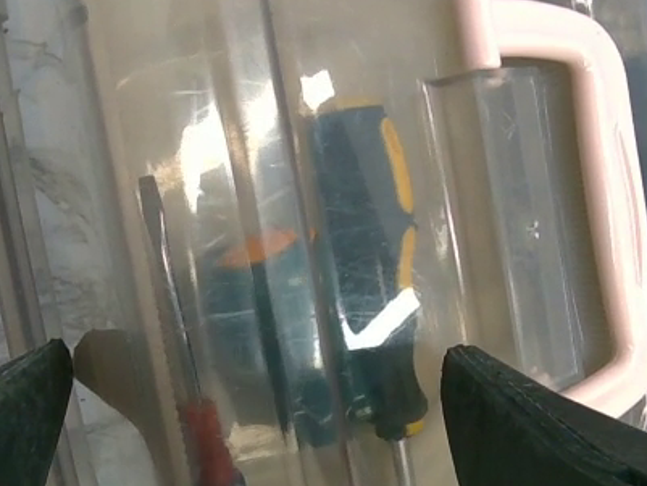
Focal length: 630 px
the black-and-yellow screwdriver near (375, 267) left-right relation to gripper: right
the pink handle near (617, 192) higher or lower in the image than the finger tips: higher
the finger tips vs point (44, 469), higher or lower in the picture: higher
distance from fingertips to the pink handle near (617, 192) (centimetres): 11.4
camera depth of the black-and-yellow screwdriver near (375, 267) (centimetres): 15.4
